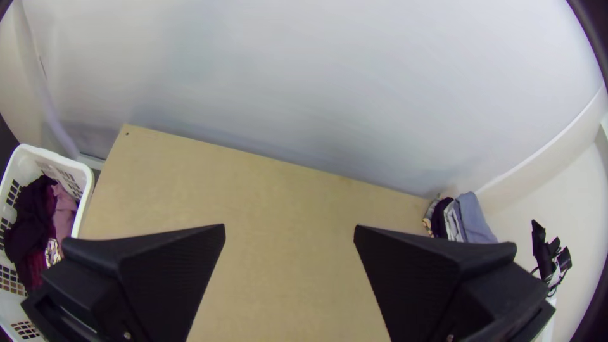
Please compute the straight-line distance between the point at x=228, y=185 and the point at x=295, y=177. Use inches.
They're about 6 inches apart.
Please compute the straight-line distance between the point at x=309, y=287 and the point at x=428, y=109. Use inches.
They're about 20 inches apart.
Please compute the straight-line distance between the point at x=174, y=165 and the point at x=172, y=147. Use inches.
They're about 2 inches apart.
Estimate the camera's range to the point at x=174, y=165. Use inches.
17 inches, roughly.
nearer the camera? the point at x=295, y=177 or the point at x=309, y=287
The point at x=309, y=287 is in front.
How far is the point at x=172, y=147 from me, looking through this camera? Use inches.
Maybe 17 inches.
